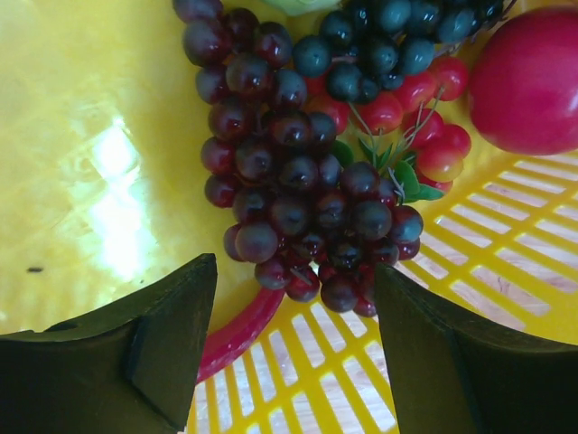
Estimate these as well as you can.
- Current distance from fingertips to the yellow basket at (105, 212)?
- Approx. 11.2 cm.
